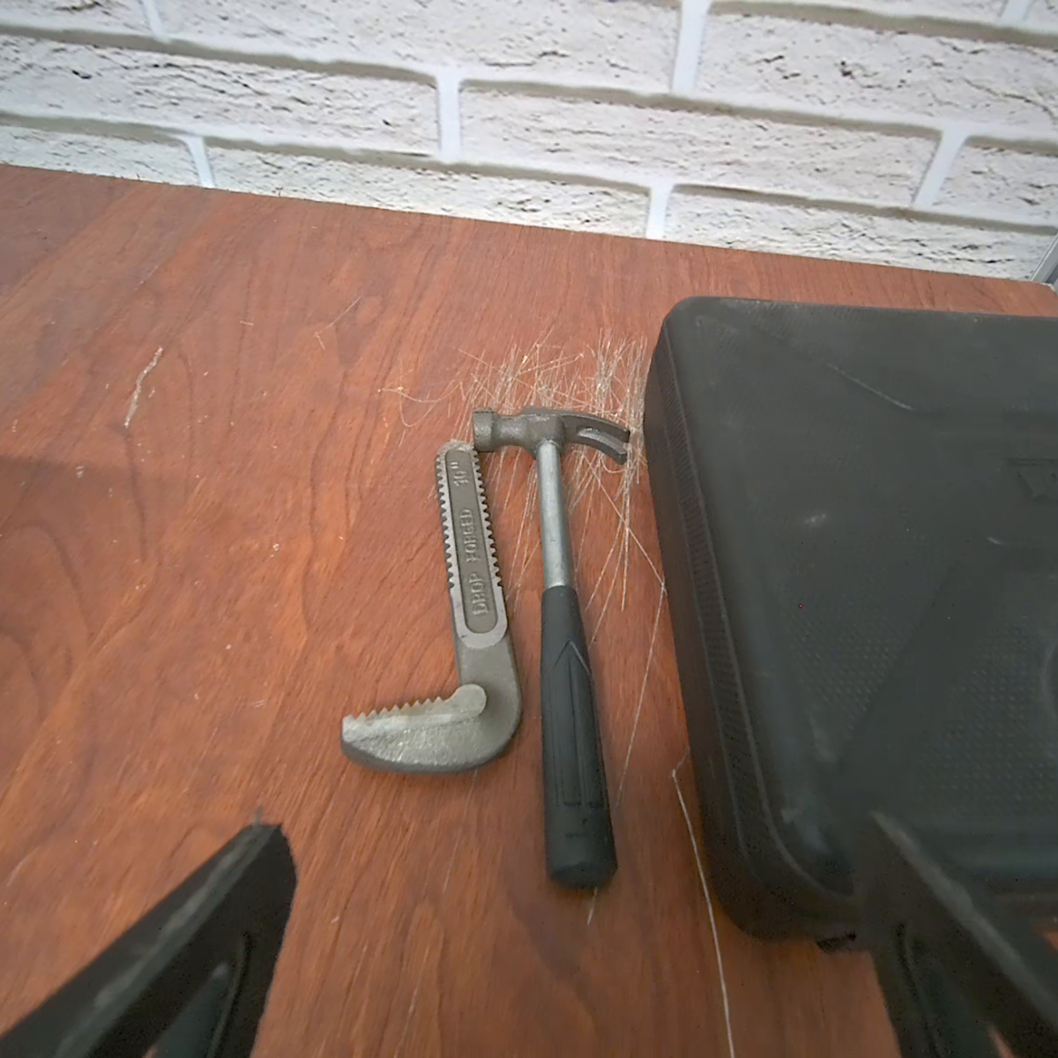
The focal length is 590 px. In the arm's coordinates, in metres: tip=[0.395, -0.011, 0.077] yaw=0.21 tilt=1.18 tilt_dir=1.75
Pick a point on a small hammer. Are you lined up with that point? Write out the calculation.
Small hammer: pixel (544, 428)
Where the gripper would land, going straight down: (560, 932)
Offset right in the image ≈ -0.012 m
Offset up in the image ≈ 0.158 m
Image right, in the arm's axes = (cos(yaw), sin(yaw)) = (cos(0.21), sin(0.21)) = (0.978, 0.208)
Image up, in the arm's axes = (-sin(yaw), cos(yaw)) = (-0.208, 0.978)
Move = offset right × image right + offset up × image up = -0.012 × (0.978, 0.208) + 0.158 × (-0.208, 0.978) = (-0.045, 0.152) m
New position = tip + move = (0.395, -0.011) + (-0.045, 0.152) = (0.350, 0.141) m
Distance to move = √((-0.045)² + 0.152²) = 0.159 m
Lined up (within 0.02 m)? 0.159 ≥ 0.02, so no
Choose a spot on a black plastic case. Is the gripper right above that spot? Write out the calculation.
Black plastic case: pixel (1025, 545)
Where the gripper would land, going straight down: (560, 932)
Offset right in the image ≈ 0.117 m
Offset up in the image ≈ 0.074 m
Image right, in the arm's axes = (cos(yaw), sin(yaw)) = (cos(0.21), sin(0.21)) = (0.978, 0.208)
Image up, in the arm's axes = (-sin(yaw), cos(yaw)) = (-0.208, 0.978)
Move = offset right × image right + offset up × image up = 0.117 × (0.978, 0.208) + 0.074 × (-0.208, 0.978) = (0.099, 0.097) m
New position = tip + move = (0.395, -0.011) + (0.099, 0.097) = (0.494, 0.086) m
Distance to move = √(0.099² + 0.097²) = 0.139 m
Lined up (within 0.02 m)? 0.139 ≥ 0.02, so no
